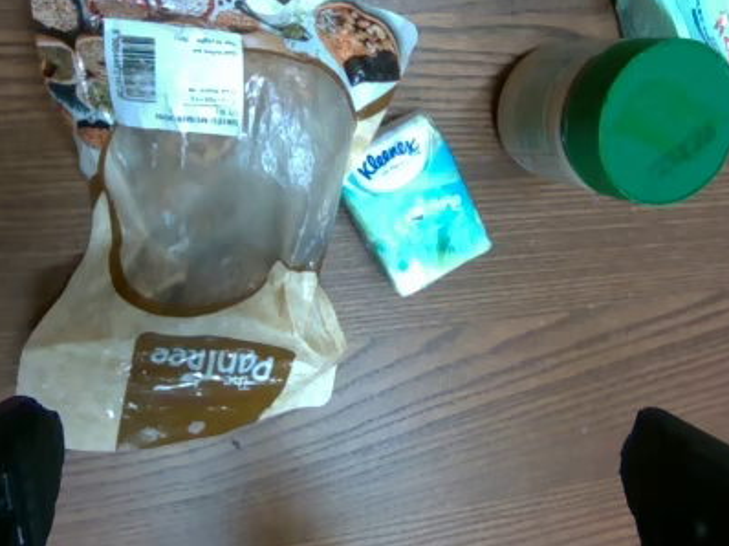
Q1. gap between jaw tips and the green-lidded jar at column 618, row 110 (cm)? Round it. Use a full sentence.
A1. The green-lidded jar at column 618, row 110 is located 19 cm from the end effector's fingertips.

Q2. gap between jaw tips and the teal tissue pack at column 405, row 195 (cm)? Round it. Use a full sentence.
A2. The teal tissue pack at column 405, row 195 is located 19 cm from the end effector's fingertips.

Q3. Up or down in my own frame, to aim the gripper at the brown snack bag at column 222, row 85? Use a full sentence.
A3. For pointing at the brown snack bag at column 222, row 85, the required vertical shift in the gripper's own frame is up.

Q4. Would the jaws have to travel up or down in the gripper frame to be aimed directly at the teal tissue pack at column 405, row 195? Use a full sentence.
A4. To aim directly at the teal tissue pack at column 405, row 195, the end effector must shift, in its own frame, down.

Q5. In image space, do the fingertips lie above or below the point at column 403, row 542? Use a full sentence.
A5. In the shot, the fingertips are above the point at column 403, row 542.

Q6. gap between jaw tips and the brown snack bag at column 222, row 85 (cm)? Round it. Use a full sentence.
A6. The brown snack bag at column 222, row 85 is located 16 cm from the end effector's fingertips.

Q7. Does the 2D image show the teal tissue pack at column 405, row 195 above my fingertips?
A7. Yes.

